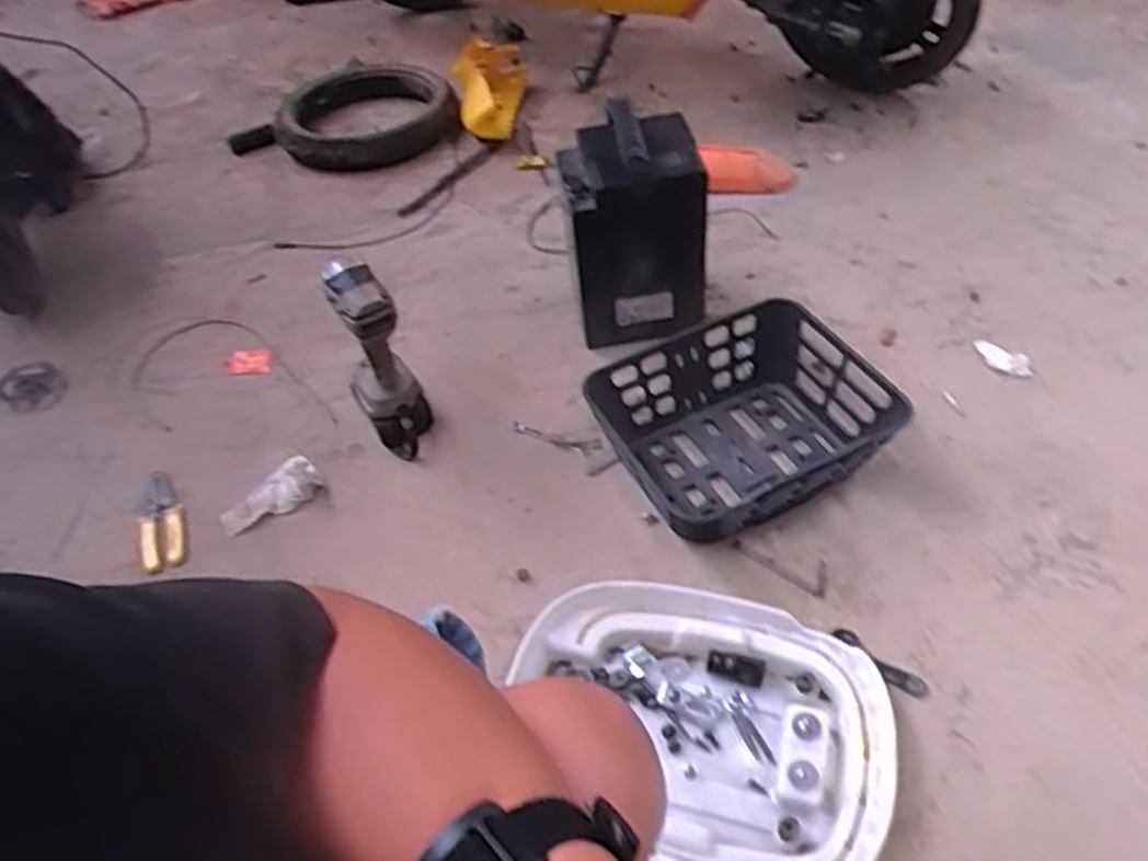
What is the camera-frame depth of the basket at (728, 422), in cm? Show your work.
Opposite edges: (630, 475), (865, 359)
Physical span across the line of sight ≈ 32.6 cm
Apparent span = √((865 − 630)² + (475 − 359)²) = 262 px
Focal length ≈ 830 px
Distance = focal length × physical span / apparent span = 830 × 32.6 / 262 = 103.3 cm
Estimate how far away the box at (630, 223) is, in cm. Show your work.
Opposite edges: (618, 97), (657, 339)
Physical span across the line of sight ≈ 34.2 cm
Apparent span = √((657 − 618)² + (339 − 97)²) = 245 px
Distance = focal length × physical span / apparent span = 830 × 34.2 / 245 = 115.9 cm
